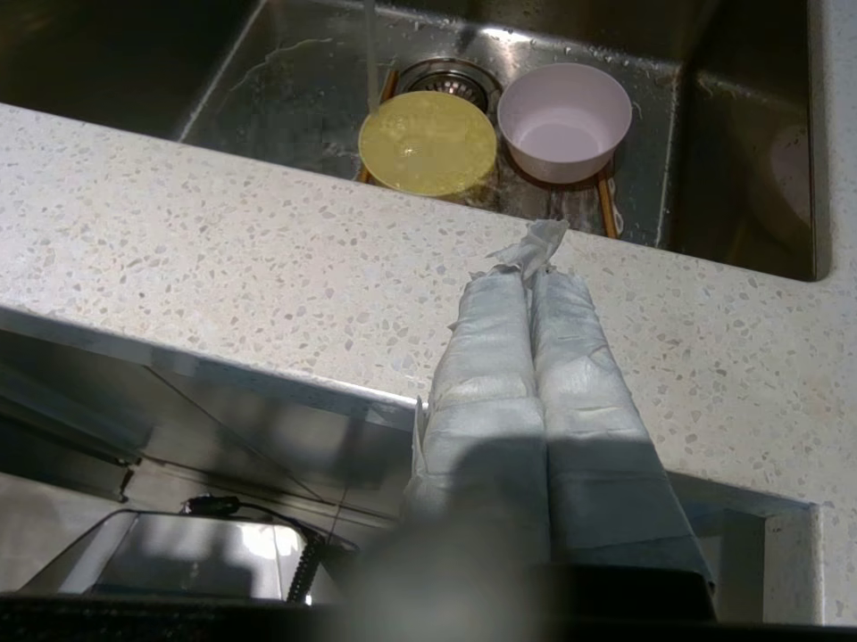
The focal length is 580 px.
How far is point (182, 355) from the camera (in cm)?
24.0
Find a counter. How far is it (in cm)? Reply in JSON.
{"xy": [162, 231], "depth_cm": 25.5}
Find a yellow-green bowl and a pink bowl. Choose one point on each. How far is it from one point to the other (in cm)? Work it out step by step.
Yellow-green bowl: pixel (425, 144), depth: about 50.5 cm
Pink bowl: pixel (563, 121), depth: about 55.0 cm
Difference in the image plane: about 13.4 cm
Depth difference = 55.0 - 50.5 = 4.5 cm
Total distance = sqrt(difference in the image plane^2 + depth difference^2) = sqrt(13.4^2 + 4.5^2) = 14.1 cm
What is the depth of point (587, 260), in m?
0.26
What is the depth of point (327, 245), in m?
0.26
